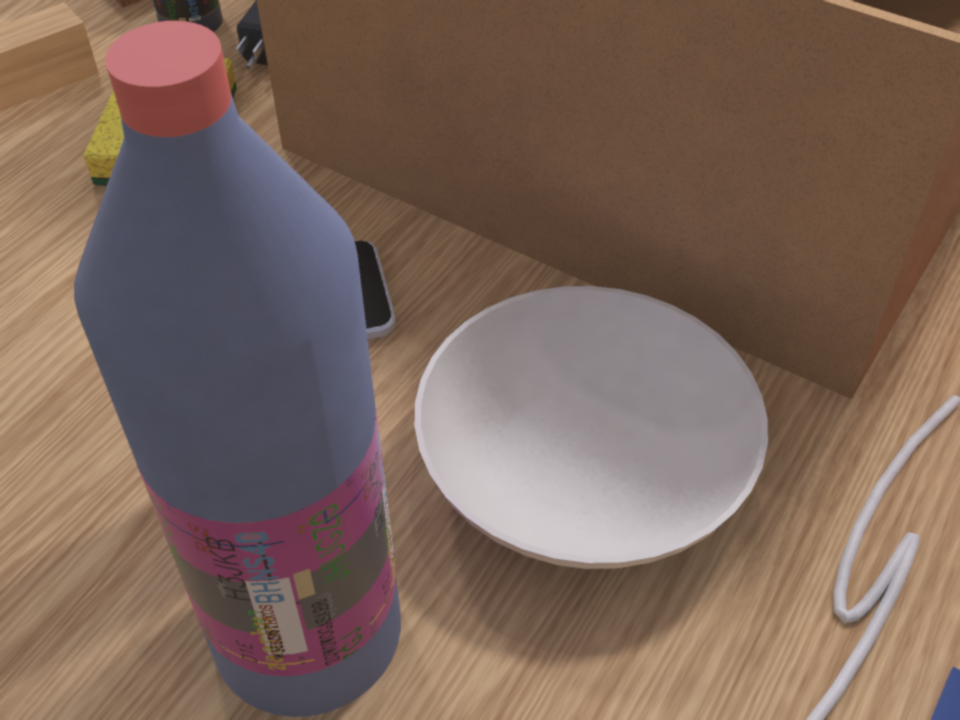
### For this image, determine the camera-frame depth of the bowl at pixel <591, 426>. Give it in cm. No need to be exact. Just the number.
61

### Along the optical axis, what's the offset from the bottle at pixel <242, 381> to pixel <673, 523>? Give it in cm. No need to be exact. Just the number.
22

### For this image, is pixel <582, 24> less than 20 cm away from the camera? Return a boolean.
false

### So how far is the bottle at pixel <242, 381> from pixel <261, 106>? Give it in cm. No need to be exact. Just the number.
51

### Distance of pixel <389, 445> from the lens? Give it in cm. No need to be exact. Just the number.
60

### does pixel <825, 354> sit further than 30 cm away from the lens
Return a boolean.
true

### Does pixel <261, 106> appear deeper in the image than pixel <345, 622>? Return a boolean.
true

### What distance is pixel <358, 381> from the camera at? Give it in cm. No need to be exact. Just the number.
38

